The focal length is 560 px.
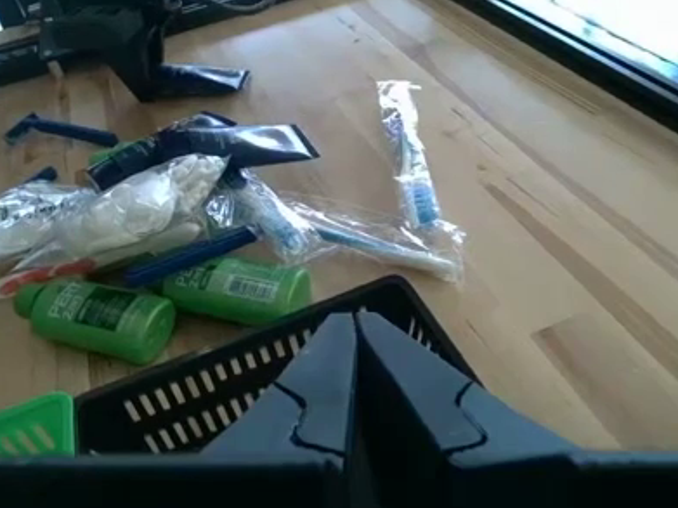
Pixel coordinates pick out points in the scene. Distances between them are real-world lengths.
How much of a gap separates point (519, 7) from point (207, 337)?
423 millimetres

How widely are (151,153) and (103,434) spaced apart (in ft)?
0.618

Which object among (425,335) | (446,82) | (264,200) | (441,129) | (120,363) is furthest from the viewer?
(446,82)

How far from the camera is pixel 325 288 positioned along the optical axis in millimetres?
326

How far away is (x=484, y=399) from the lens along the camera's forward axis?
0.234ft

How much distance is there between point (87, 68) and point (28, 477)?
634mm

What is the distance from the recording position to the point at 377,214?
0.366 metres

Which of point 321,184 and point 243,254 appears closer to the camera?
point 243,254

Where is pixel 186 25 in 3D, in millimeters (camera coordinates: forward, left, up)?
(618, 172, 259)

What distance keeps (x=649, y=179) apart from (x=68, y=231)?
1.143 ft

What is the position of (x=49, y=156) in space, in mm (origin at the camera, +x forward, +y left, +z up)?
(464, 247, 83)

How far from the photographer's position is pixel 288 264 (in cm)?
31.2

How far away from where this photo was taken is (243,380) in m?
0.249

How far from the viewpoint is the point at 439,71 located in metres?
0.485

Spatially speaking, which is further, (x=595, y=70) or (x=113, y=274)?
(x=595, y=70)

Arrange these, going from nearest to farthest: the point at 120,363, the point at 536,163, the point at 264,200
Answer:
the point at 120,363 < the point at 264,200 < the point at 536,163

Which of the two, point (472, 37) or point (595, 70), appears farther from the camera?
point (472, 37)

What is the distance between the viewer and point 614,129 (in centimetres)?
40.2

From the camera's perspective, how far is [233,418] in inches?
10.07

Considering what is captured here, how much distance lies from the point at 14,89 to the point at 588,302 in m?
0.576

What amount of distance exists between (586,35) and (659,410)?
1.080 ft

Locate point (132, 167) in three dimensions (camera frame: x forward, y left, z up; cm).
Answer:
(35.5, 13.3, 5.6)

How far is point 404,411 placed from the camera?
2.82 inches
